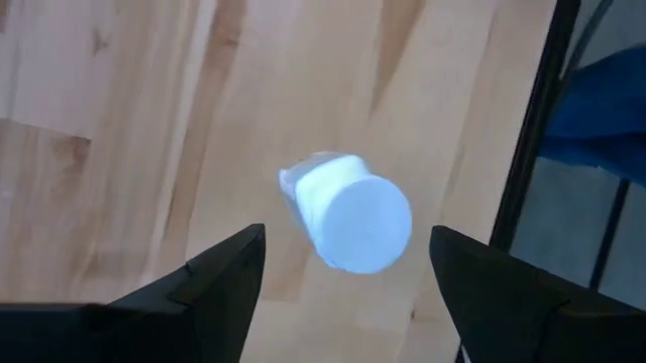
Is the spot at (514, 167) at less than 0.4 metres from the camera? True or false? True
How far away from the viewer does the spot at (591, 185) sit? Around 1.229 metres
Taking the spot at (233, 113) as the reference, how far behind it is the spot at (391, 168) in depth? Around 0.038 metres
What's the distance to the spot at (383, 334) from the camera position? Around 0.257 metres
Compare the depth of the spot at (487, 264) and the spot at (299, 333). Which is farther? The spot at (299, 333)
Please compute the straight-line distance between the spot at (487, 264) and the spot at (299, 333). Around 0.190 metres
